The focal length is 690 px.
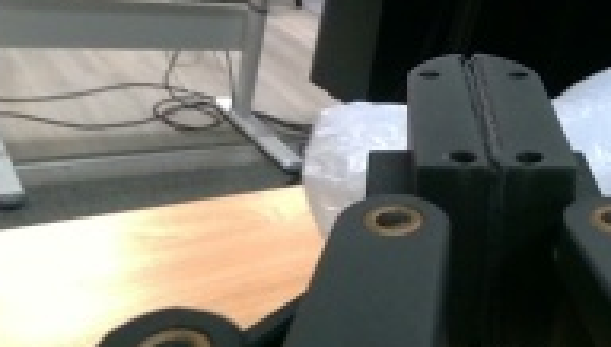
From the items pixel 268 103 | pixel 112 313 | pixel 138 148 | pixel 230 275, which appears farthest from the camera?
pixel 268 103

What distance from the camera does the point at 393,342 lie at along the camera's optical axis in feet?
0.199

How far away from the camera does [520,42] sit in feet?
5.572

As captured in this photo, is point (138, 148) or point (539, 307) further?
point (138, 148)

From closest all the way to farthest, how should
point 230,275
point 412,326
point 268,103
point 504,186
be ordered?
point 412,326, point 504,186, point 230,275, point 268,103

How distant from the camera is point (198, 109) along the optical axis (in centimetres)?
240.0

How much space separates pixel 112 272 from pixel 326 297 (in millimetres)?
475

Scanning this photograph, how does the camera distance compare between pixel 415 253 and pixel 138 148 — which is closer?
pixel 415 253

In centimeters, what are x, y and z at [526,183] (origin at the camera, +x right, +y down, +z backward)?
(2.8, 0.1, -8.4)

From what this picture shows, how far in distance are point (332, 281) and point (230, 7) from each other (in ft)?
7.021

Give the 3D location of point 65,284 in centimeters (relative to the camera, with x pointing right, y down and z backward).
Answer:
(-15.7, 7.4, -50.0)

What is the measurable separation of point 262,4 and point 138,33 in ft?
1.236

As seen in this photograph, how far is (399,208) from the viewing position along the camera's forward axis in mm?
78

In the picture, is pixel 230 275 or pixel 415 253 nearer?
pixel 415 253

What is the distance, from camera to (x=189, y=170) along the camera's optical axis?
203.8 centimetres

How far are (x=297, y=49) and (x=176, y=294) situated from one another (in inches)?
110.22

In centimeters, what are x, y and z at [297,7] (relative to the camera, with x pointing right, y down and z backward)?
(-3.4, -93.2, -390.7)

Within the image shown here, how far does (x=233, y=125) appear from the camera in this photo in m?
2.328

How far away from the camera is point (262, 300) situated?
1.691 feet

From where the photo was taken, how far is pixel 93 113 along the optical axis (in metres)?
2.230

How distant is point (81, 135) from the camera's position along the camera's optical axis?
2.086 m

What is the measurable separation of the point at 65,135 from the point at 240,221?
1.590 meters

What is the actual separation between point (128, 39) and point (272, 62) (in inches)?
40.23
